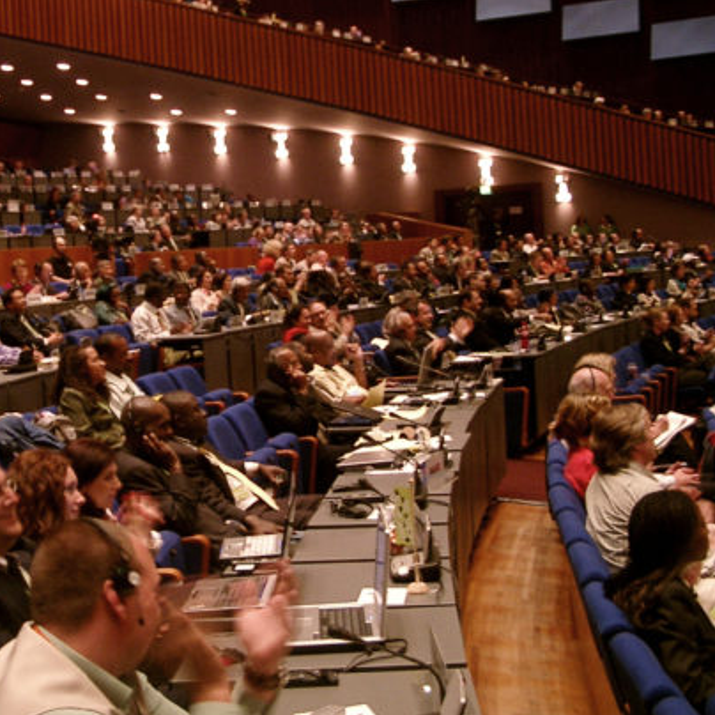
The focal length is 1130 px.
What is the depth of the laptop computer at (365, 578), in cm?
281.6
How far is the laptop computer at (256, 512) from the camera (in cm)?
352.7
